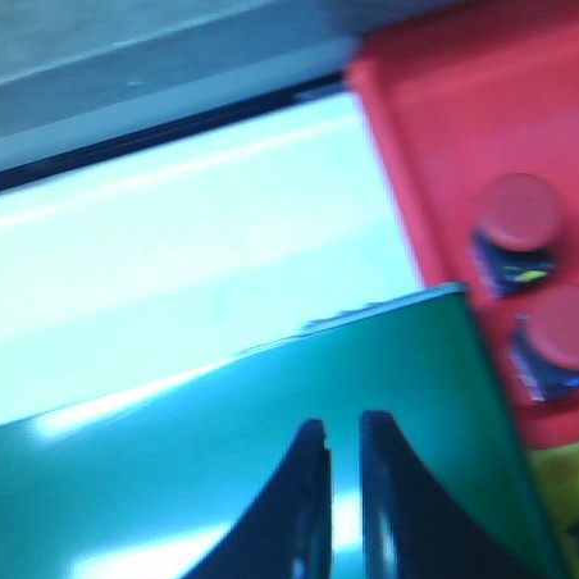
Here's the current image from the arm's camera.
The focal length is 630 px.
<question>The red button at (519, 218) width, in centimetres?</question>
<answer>About 3.4 centimetres</answer>
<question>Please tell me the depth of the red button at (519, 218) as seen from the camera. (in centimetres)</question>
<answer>About 28.4 centimetres</answer>
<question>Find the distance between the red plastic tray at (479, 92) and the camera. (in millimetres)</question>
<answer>About 395 millimetres</answer>
